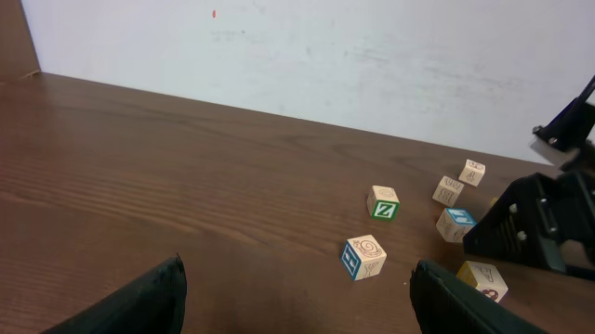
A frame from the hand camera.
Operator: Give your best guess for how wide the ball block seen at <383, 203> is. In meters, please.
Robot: 0.038
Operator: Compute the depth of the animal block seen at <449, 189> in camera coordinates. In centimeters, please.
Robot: 42.1
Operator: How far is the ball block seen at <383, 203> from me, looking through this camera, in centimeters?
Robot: 37.0
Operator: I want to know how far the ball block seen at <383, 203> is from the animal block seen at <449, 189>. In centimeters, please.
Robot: 11.9
